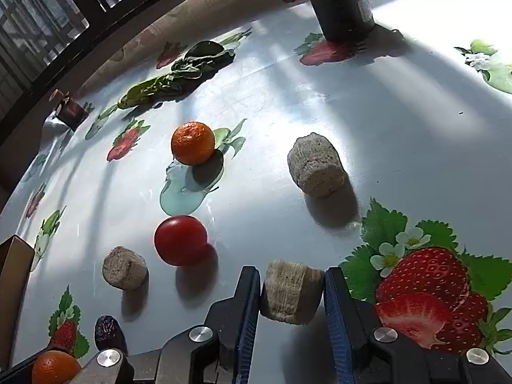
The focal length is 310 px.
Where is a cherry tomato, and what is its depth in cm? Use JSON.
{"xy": [180, 237], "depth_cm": 16.4}
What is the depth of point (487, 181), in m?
0.132
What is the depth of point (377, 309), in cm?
12.1
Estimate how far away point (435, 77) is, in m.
0.194
